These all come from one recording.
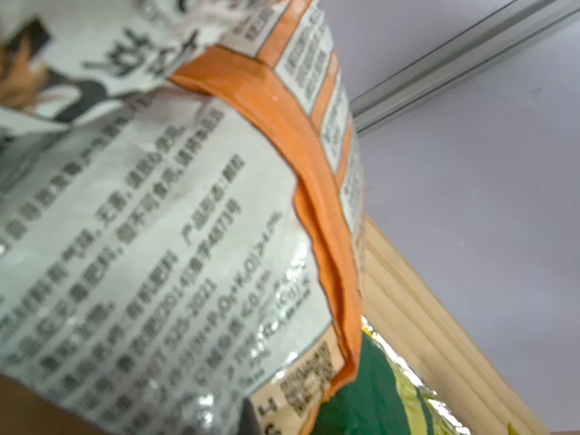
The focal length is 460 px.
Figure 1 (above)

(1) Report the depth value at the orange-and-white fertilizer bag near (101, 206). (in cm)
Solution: The distance between the camera and the orange-and-white fertilizer bag near (101, 206) comes out to 5.7 centimeters.
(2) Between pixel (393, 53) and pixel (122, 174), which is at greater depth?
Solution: From the camera's viewpoint, the farther of pixel (393, 53) and pixel (122, 174) is pixel (393, 53).
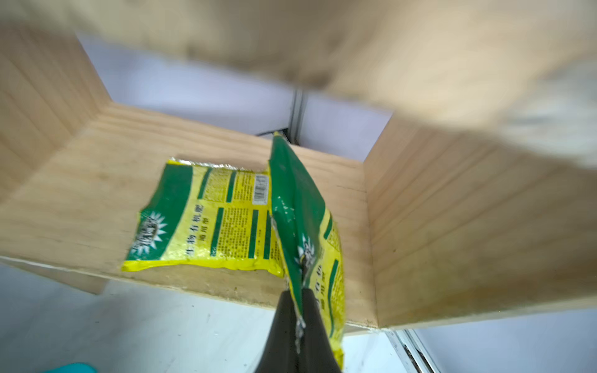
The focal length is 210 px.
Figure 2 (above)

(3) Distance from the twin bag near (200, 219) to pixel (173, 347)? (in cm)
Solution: The Euclidean distance from pixel (173, 347) to the twin bag near (200, 219) measures 26.3 centimeters.
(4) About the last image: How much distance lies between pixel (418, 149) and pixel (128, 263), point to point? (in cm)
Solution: Taking depth into account, pixel (418, 149) and pixel (128, 263) are 26.4 centimeters apart.
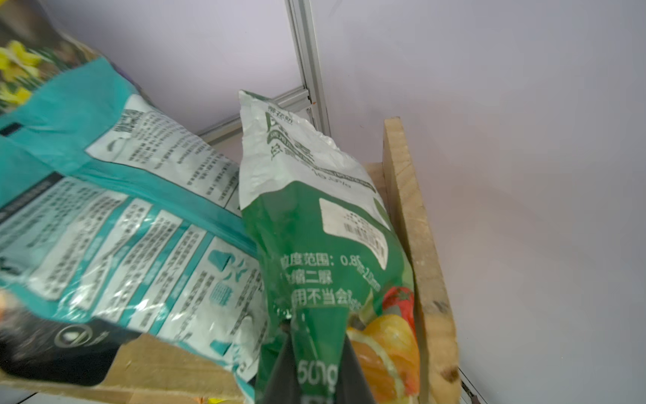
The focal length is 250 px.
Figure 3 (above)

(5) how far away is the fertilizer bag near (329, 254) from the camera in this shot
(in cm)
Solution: The fertilizer bag near (329, 254) lies at roughly 9.7 centimeters from the camera.
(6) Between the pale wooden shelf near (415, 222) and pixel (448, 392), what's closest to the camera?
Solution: Of the pale wooden shelf near (415, 222) and pixel (448, 392), the lower depth value goes to pixel (448, 392).
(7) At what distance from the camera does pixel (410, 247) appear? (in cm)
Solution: Pixel (410, 247) appears at a camera distance of 14.9 centimeters.
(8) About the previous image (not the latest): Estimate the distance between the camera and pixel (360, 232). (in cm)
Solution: Pixel (360, 232) is at a depth of 24.6 centimeters.
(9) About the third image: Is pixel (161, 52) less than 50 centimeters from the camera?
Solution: yep
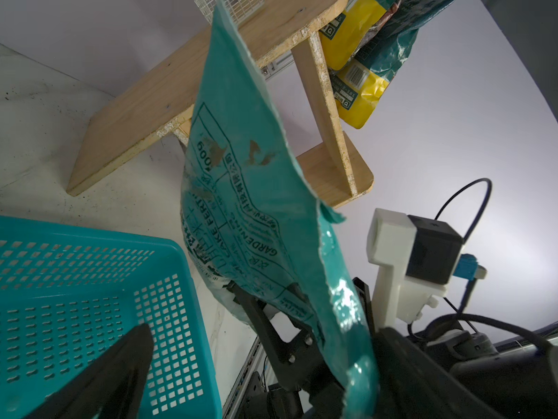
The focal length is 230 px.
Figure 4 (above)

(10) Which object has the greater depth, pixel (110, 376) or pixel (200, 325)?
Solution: Ranking pixel (110, 376) and pixel (200, 325) by depth, the farther comes out as pixel (200, 325).
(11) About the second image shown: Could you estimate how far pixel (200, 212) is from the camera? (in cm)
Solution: From the look of it, pixel (200, 212) is 20.6 centimeters from the camera.
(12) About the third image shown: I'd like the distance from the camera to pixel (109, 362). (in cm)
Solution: Pixel (109, 362) has a depth from the camera of 16.4 centimeters.
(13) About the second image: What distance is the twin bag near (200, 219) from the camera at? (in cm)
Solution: From the look of it, the twin bag near (200, 219) is 20.3 centimeters from the camera.
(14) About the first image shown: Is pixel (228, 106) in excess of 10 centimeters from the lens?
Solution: nope
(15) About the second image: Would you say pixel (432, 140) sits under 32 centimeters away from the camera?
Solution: yep
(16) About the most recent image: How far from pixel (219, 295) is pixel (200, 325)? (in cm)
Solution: The direct distance between pixel (200, 325) and pixel (219, 295) works out to 21.4 centimeters.
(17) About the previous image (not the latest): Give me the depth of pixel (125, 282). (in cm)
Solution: The distance between the lens and pixel (125, 282) is 12.5 centimeters.
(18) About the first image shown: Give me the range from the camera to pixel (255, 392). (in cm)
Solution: The scene depth at pixel (255, 392) is 7.7 centimeters.
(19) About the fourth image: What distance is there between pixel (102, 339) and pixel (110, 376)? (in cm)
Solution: The distance of pixel (102, 339) from pixel (110, 376) is about 33.8 centimeters.
